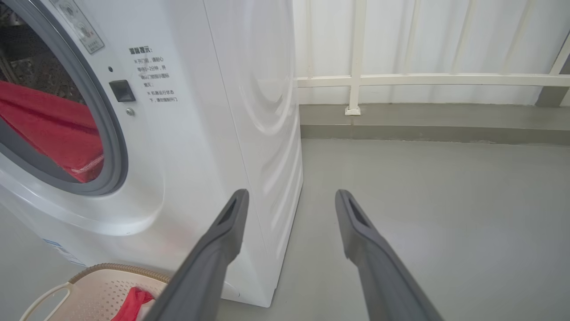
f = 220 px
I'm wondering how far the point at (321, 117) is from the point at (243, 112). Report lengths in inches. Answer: 36.3 in
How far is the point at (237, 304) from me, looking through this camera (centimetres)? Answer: 51.4 cm
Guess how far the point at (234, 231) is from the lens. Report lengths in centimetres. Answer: 8.5 cm
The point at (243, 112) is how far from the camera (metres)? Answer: 0.295 m
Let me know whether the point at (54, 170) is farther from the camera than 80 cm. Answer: nope
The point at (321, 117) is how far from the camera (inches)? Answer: 45.3 in
